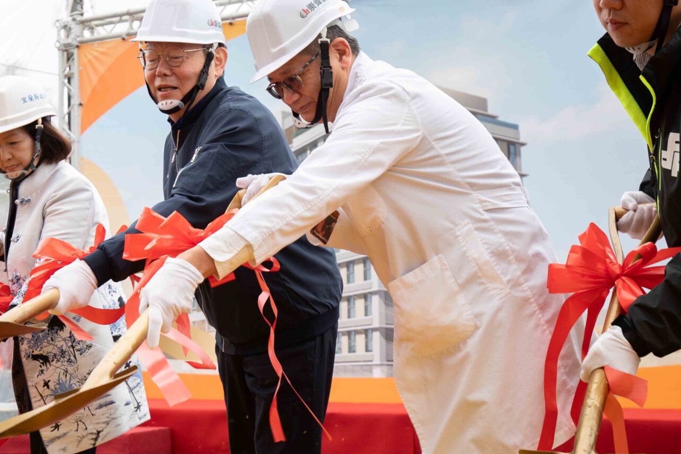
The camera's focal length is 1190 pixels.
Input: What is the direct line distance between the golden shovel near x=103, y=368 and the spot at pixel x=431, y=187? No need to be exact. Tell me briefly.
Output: Roughly 0.9 metres.
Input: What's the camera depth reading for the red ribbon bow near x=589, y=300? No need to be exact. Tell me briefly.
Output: Looks like 2.7 metres.
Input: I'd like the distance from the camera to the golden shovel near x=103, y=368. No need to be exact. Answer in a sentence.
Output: That's 2.4 metres.
